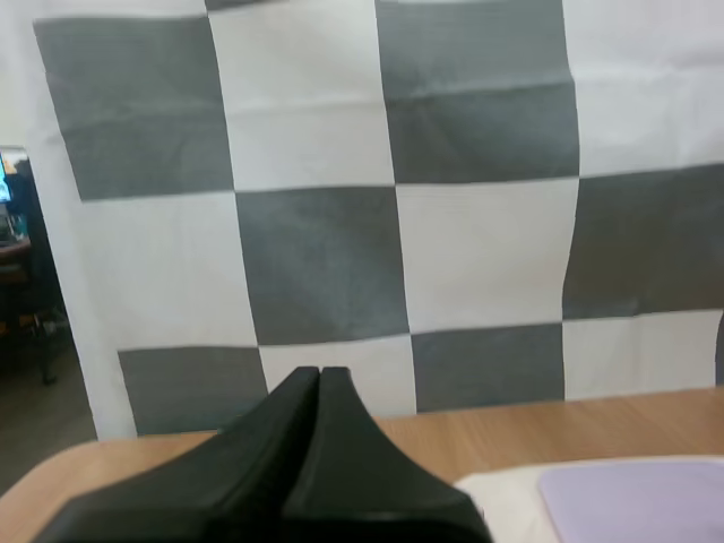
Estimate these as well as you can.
How much farther away does the point at [487, 390] sit than the point at [212, 25], in inches?

About 3.1 inches further away.

the depth at the point at [438, 190], in inches?

About 15.4 inches.

Roughly how far is the point at [398, 380] from the point at [438, 190] in the actual scene, in inches?

Straight line: 7.7 inches.

Compute the norm of the vector from the point at [302, 59] to the point at [61, 259]. In inches, please.

Best guess: 12.3 inches.

Find the distance between the point at [302, 59] and the camera. In inches, please.

Roughly 14.5 inches from the viewpoint.

how far away is the point at [536, 313] from the camera in this shot
In inches, please.

17.2 inches or so.

